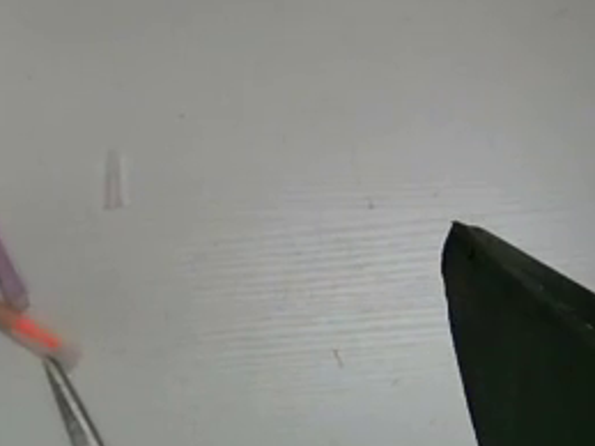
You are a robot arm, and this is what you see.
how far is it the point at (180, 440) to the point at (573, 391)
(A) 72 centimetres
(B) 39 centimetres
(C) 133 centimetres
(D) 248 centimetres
(B)
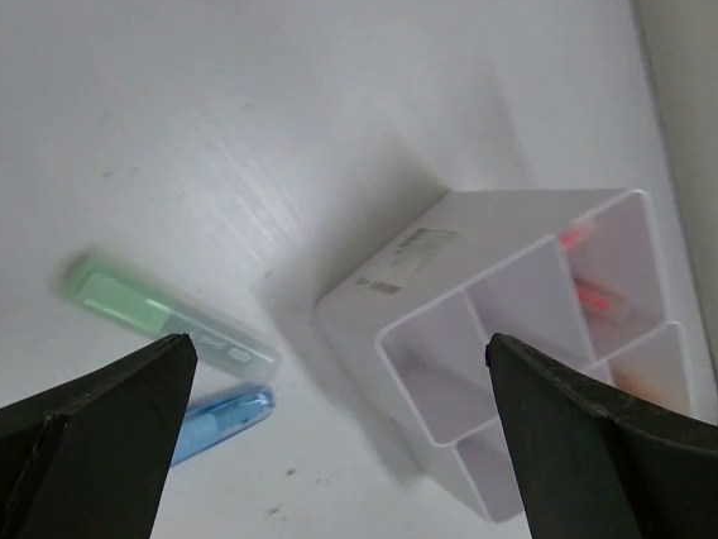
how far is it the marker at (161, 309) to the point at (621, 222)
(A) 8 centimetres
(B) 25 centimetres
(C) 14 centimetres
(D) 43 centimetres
(B)
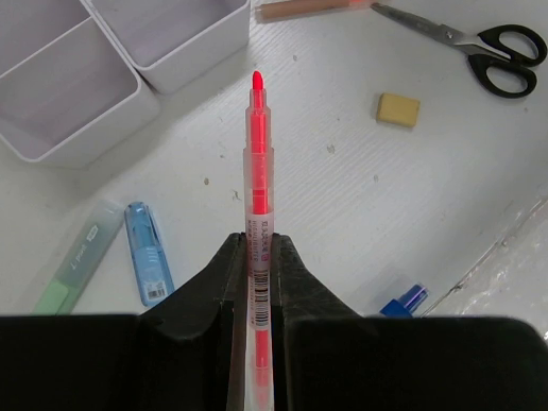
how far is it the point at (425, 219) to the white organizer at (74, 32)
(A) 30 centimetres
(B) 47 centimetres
(A)
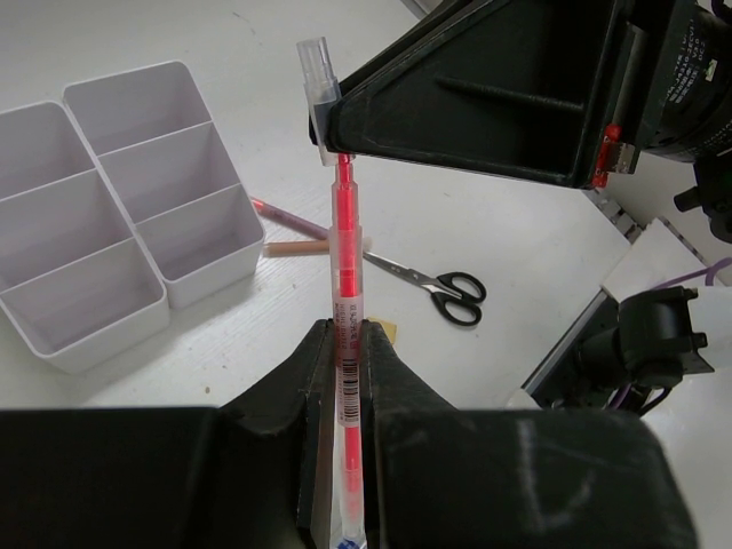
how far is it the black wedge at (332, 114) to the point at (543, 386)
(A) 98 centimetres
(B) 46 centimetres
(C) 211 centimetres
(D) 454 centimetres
(B)
